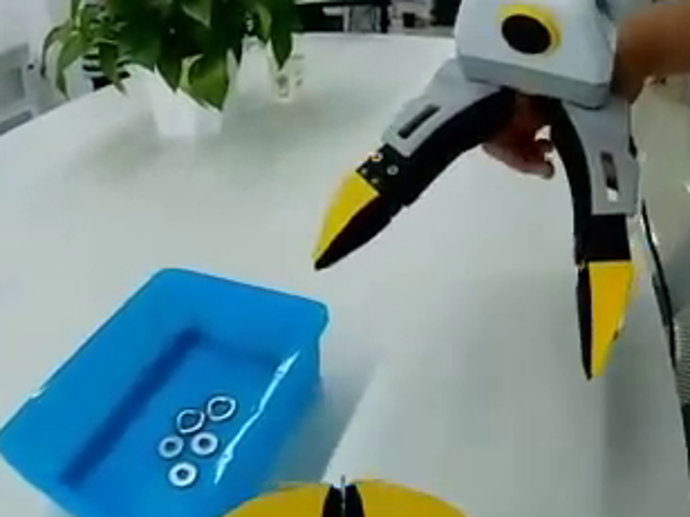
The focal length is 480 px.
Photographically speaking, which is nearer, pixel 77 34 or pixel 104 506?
pixel 104 506

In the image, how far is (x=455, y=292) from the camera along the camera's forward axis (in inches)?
14.21

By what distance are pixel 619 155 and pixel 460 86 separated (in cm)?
8.8

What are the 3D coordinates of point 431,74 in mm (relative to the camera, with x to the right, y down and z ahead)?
(201, -428, 1035)

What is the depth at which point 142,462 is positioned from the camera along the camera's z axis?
9.08 inches

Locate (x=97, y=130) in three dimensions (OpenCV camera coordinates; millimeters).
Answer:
(-454, -238, 767)

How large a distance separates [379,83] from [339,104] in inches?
7.16

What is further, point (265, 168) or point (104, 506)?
point (265, 168)

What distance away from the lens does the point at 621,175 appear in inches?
7.55

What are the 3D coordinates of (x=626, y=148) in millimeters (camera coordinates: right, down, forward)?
(135, -54, 196)

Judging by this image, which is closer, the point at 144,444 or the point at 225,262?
the point at 144,444

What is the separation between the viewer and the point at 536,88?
20.6cm

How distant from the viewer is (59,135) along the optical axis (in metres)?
0.774

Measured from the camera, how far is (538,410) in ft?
0.859

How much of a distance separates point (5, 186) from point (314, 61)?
2.744 ft

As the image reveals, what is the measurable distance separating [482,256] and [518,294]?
56mm

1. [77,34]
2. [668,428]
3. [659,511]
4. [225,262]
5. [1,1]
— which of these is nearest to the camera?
[659,511]

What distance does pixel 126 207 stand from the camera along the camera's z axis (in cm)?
49.7

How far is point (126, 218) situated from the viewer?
0.475 metres

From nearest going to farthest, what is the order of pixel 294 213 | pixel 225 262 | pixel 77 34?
pixel 225 262
pixel 294 213
pixel 77 34

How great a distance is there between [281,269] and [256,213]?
0.105 m

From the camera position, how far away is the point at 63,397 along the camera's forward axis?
22.1 centimetres

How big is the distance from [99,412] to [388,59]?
1.167 meters
